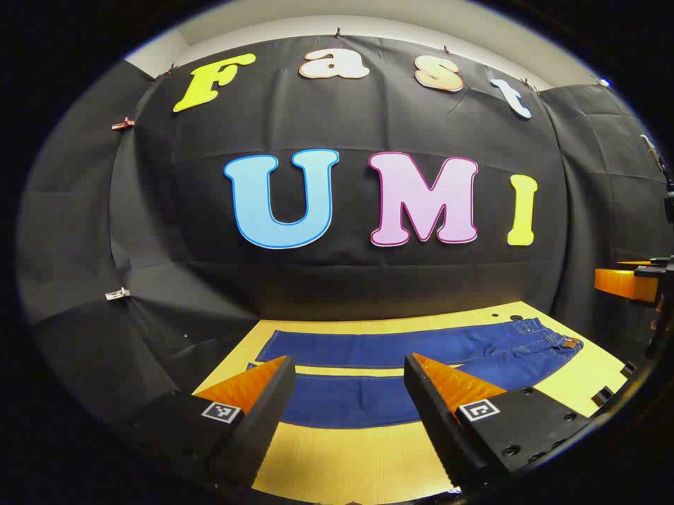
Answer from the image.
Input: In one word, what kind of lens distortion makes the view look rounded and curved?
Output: Fisheye
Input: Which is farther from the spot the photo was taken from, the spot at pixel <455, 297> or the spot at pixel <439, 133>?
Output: The spot at pixel <455, 297> is further.
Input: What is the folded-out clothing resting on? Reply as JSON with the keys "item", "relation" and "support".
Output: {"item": "jeans", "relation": "on", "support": "table"}
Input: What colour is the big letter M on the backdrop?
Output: The letter M is light pink with a darker pink-purple edge.
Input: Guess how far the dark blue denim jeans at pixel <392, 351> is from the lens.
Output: It's 564 mm away.
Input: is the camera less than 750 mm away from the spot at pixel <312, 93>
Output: yes
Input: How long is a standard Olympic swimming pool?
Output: 50 metres
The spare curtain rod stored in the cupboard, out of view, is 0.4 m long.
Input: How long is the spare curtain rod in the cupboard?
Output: 0.4 m
